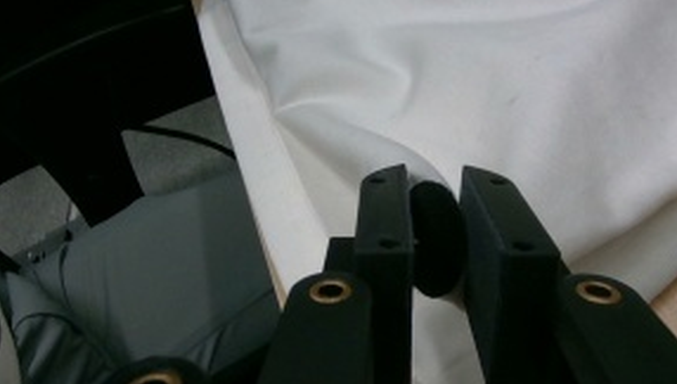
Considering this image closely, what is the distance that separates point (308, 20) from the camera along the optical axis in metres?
0.255

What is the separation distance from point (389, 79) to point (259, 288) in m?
0.234

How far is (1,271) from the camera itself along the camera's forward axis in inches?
16.28

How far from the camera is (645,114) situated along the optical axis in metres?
0.138

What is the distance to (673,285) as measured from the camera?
12.0 centimetres

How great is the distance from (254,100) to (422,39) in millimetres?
84

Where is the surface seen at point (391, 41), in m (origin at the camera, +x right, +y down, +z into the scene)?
(0.023, -0.065, 0.218)

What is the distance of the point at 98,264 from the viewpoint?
16.19 inches

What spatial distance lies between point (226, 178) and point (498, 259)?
1.329 feet

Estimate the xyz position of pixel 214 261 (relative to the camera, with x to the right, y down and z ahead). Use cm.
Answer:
(-9.2, 5.2, 39.8)

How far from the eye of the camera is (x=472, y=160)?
15.1cm

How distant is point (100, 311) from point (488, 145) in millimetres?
329

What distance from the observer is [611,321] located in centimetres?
6.0

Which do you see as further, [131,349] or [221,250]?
[221,250]

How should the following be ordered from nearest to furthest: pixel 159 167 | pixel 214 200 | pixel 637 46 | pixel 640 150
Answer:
1. pixel 640 150
2. pixel 637 46
3. pixel 214 200
4. pixel 159 167

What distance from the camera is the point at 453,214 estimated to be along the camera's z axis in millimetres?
97

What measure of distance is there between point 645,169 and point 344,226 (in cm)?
8.9

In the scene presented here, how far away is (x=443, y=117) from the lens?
172 mm

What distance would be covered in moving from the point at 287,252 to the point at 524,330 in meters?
0.107

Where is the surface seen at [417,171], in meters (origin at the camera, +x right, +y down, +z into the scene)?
(0.019, -0.005, 0.120)

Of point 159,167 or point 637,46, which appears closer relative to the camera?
point 637,46

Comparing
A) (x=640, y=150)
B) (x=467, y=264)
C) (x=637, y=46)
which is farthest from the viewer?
(x=637, y=46)

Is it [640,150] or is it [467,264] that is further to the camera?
[640,150]
